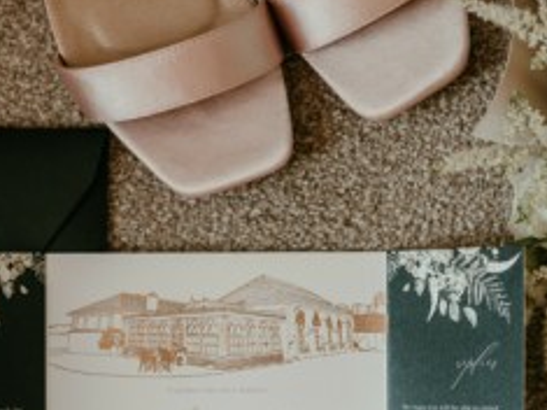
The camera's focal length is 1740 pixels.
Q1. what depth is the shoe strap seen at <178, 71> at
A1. about 75.3 cm

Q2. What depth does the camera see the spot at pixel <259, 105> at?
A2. about 77.2 cm

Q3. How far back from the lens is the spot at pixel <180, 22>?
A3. about 77.2 cm

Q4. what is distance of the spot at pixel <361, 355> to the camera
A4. about 77.2 cm

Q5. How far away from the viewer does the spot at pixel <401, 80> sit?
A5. about 77.3 cm

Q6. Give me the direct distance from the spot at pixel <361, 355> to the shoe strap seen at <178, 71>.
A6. about 14.8 cm

